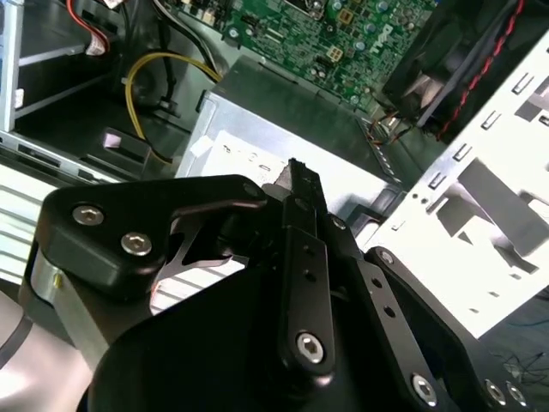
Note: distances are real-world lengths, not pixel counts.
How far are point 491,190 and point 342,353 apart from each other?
1.109 ft

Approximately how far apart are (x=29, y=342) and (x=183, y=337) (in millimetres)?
439

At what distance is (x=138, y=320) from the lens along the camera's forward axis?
0.238 ft

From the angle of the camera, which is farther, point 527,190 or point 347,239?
point 527,190

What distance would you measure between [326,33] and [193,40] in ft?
0.401

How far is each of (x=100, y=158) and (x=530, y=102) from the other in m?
0.405

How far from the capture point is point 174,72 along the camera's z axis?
342mm

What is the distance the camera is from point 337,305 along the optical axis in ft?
0.305

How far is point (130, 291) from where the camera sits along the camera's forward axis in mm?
74

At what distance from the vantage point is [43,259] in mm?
76

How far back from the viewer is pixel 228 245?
0.113 metres

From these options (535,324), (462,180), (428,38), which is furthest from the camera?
(535,324)

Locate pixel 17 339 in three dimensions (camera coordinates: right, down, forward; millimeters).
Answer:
(-290, 154, 381)

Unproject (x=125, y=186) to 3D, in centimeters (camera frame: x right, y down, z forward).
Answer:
(-4.0, -0.4, 9.1)

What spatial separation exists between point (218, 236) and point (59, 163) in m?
0.167

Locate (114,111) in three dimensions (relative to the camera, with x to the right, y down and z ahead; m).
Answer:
(-0.154, -0.090, 0.328)

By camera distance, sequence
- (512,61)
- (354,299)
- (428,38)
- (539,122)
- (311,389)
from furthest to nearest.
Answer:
(539,122)
(428,38)
(512,61)
(354,299)
(311,389)

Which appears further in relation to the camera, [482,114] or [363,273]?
[482,114]

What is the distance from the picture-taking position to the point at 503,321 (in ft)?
5.618

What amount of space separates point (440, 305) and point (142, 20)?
34.2 cm

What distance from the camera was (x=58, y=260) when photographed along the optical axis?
7.4 cm

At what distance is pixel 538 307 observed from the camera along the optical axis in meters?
1.655

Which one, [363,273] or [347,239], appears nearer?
[363,273]
